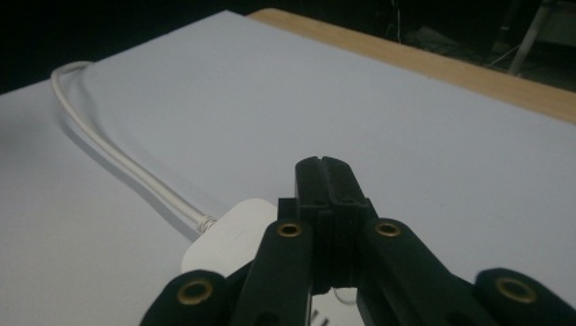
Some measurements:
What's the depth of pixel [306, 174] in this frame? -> Pixel [306, 174] lies at roughly 3.9 inches from the camera.
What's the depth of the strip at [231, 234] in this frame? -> The strip at [231, 234] lies at roughly 7.3 inches from the camera.
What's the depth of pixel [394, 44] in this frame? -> Pixel [394, 44] lies at roughly 17.8 inches from the camera.
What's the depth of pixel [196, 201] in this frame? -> Pixel [196, 201] lies at roughly 9.5 inches from the camera.
